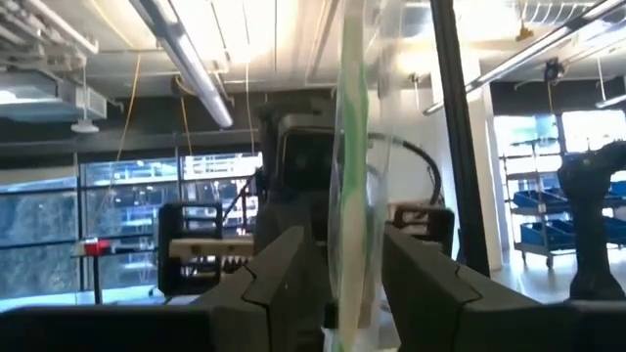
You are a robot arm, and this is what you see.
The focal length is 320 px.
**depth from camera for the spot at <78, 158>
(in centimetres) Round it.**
448

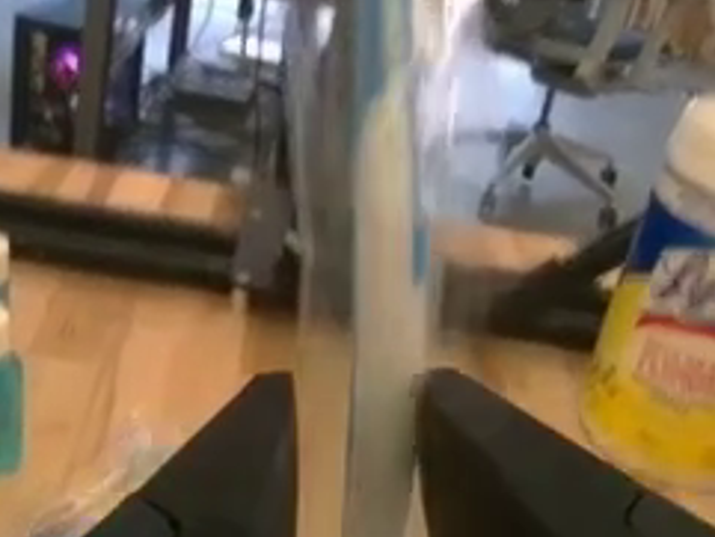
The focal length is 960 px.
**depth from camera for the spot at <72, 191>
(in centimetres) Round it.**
78

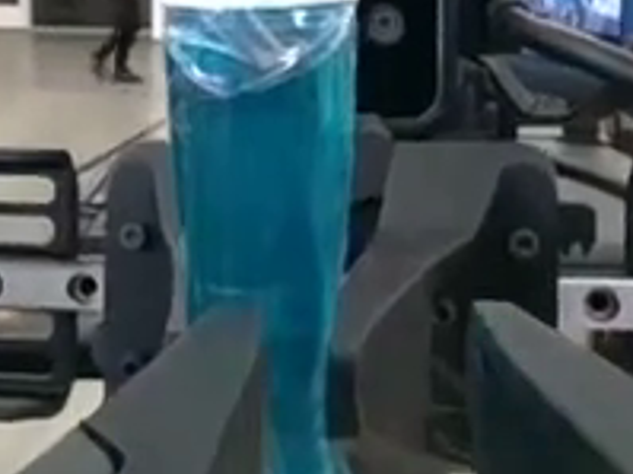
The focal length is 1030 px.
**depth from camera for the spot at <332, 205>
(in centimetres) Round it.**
11

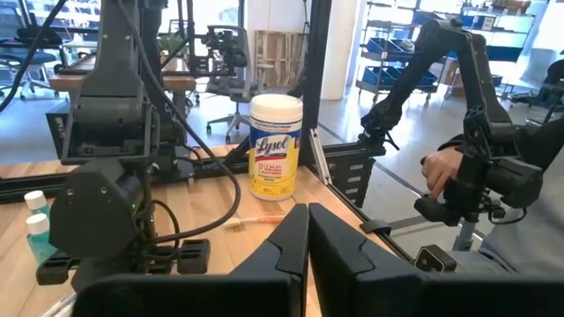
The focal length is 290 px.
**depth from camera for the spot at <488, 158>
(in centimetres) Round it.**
47

